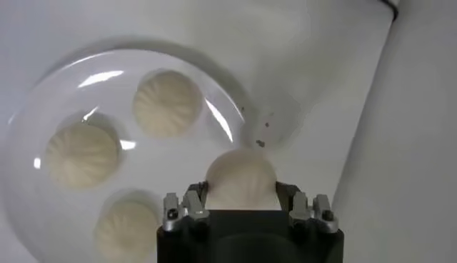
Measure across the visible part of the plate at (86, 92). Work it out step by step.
Actual size: about 32.0 cm
Edges: (15, 231), (192, 65)
Apparent size = sqrt((192 - 15)^2 + (231 - 65)^2) = 243 px
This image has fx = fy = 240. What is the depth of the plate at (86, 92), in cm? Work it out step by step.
Distance = focal length * actual size / apparent size = 240 * 32.0 / 243 = 31.6 cm
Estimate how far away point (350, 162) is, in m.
0.400
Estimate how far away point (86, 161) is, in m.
0.280
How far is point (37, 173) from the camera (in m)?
0.306
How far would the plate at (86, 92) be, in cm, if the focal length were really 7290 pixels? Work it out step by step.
Distance = focal length * actual size / apparent size = 7290 * 32.0 / 243 = 960.0 cm
